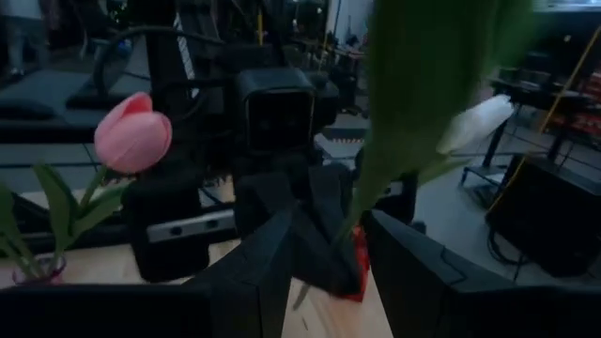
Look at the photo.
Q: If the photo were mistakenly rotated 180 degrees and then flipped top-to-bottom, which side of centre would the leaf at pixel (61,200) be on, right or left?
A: Right.
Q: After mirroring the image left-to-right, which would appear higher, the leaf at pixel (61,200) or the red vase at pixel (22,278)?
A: The leaf.
